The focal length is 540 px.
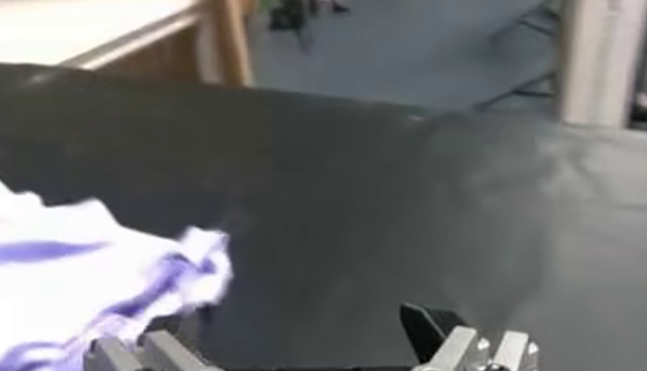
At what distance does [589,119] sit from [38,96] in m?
1.053

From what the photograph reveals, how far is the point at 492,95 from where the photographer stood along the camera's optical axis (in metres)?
2.548

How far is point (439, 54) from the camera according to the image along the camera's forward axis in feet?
10.136

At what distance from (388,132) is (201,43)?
90.9 cm

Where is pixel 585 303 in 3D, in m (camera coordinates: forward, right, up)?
(0.322, 0.151, -0.068)

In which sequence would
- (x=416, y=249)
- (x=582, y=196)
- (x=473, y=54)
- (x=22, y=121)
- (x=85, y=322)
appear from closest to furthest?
1. (x=85, y=322)
2. (x=416, y=249)
3. (x=582, y=196)
4. (x=22, y=121)
5. (x=473, y=54)

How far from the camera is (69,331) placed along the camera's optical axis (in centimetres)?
26.2

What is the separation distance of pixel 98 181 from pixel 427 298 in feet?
1.029

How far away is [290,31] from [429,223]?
3.460 m

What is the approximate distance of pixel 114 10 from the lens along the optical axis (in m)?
1.120

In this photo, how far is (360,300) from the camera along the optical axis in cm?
33.3

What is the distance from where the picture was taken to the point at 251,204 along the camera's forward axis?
43.0cm

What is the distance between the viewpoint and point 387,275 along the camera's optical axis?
35.0 cm

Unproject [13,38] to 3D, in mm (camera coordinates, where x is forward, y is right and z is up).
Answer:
(977, -594, 283)

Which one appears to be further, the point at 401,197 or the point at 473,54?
the point at 473,54

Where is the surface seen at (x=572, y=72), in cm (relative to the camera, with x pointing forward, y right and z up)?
(114.8, 50.9, 23.3)

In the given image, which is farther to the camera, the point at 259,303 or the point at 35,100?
the point at 35,100

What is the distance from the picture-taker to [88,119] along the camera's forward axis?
23.47 inches

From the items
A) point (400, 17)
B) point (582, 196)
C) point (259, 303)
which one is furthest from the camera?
point (400, 17)

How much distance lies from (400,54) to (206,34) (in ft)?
6.555

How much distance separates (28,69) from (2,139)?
254mm

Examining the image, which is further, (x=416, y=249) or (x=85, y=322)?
(x=416, y=249)

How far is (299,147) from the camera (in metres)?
0.506
